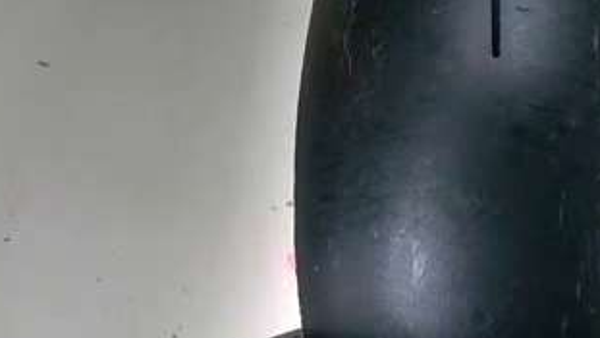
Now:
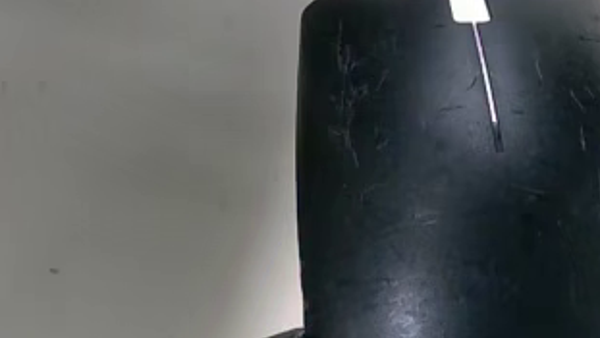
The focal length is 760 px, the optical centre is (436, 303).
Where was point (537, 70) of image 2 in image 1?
moved
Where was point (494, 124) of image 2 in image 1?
moved
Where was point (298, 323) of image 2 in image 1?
hidden
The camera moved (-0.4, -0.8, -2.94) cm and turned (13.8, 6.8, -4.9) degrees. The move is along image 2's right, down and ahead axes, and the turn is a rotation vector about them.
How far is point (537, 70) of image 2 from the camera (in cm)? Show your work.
In image 1: it moved, so can't triangulate
Estimated depth ≈ 11.3 cm
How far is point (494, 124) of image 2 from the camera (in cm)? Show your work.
In image 1: it moved, so can't triangulate
Estimated depth ≈ 10.6 cm
